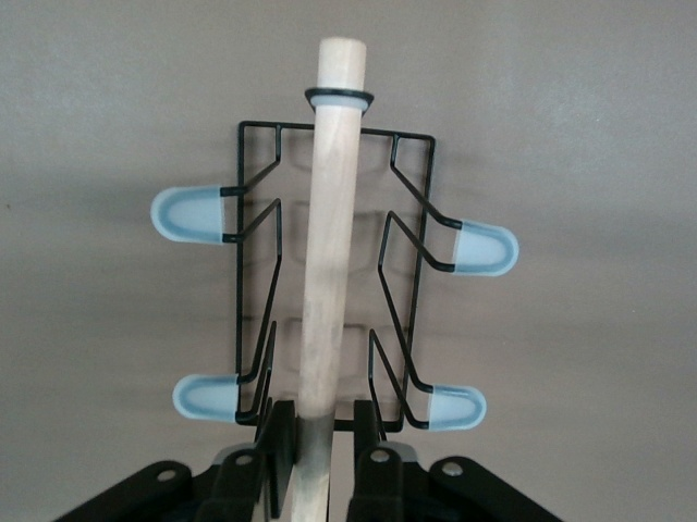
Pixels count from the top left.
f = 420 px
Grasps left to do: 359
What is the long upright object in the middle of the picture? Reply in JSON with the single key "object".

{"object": "wooden rod"}

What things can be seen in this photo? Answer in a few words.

A wooden rod, a black wire rack with blue tips, black gripper fingers, a grey surface

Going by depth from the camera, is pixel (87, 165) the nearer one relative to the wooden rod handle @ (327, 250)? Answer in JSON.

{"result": false}

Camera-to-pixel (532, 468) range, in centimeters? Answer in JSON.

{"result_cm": 35.8}

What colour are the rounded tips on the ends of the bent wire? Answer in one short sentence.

The rounded tips are light blue.

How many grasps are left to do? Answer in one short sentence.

There are 359 grasps left to do.

